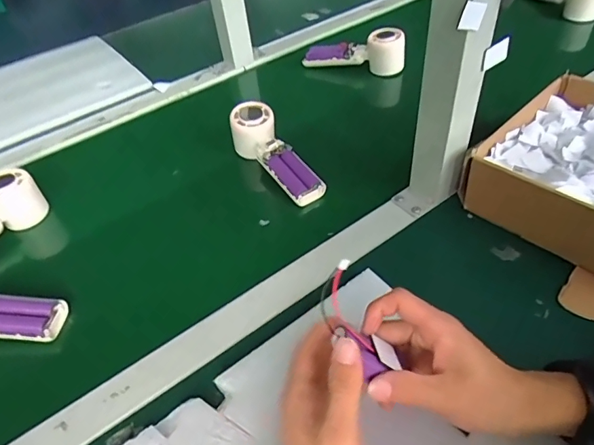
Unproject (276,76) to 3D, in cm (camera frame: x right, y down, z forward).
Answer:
(-3.6, -25.7, 78.6)

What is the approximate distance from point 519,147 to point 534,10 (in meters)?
0.61

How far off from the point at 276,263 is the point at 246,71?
384mm

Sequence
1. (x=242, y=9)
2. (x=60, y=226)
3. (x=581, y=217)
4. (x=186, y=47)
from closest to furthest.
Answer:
(x=581, y=217)
(x=60, y=226)
(x=242, y=9)
(x=186, y=47)

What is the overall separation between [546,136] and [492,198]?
0.341ft

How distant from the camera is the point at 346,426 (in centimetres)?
25.9

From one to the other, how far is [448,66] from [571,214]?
0.17 m

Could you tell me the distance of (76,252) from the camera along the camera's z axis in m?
0.59

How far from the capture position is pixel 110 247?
2.003 feet

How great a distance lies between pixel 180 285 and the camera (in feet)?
2.00

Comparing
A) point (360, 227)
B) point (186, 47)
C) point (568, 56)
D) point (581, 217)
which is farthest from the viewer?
point (186, 47)

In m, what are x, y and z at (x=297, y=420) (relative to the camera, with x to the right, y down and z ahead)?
(0.000, 0.123, 0.277)

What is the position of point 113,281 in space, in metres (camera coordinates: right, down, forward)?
(-0.248, 0.079, 0.604)

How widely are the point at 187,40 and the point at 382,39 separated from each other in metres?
0.53

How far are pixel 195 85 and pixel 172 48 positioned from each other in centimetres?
38.7

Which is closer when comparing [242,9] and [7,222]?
[7,222]

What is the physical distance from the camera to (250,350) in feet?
1.28

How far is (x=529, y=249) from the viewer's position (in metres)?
0.45

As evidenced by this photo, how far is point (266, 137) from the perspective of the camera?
1.894 ft

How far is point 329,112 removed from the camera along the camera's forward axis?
78.8 centimetres

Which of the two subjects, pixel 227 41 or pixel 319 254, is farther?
pixel 227 41

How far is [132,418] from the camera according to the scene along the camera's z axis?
0.37 m

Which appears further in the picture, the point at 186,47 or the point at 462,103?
the point at 186,47
